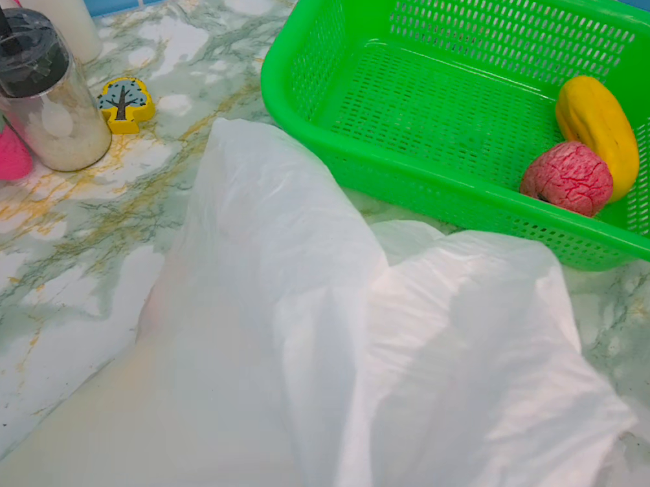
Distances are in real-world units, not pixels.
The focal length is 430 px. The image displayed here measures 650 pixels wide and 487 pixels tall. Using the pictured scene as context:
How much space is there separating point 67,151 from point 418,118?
1.091 ft

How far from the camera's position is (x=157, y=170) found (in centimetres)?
40.9

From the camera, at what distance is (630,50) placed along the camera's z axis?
0.423m

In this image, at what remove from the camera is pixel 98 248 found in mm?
372

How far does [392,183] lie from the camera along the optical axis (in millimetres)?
360

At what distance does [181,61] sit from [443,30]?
288 mm

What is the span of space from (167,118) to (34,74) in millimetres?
130

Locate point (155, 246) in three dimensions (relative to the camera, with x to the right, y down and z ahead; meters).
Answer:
(-0.143, 0.002, 0.376)

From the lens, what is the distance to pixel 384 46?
0.499 metres

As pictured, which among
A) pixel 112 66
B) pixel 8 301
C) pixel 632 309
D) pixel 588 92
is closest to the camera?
pixel 8 301

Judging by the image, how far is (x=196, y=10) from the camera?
0.513m

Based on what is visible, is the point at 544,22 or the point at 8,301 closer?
the point at 8,301

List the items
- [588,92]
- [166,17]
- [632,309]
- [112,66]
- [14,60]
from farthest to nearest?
[166,17], [112,66], [588,92], [632,309], [14,60]

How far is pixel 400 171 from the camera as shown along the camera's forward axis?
31.7 centimetres

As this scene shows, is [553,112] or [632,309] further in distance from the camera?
[553,112]

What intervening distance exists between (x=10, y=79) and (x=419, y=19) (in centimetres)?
38.4

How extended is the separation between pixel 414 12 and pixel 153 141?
0.303m

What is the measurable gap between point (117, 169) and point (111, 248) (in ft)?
0.254

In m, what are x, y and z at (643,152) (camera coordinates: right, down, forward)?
(0.314, -0.084, 0.414)

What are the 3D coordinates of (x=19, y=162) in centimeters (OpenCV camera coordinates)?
(-26.0, -6.5, 38.1)

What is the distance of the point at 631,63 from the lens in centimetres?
42.8

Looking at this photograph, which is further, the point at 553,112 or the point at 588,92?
the point at 553,112

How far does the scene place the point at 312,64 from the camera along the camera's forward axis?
400 mm
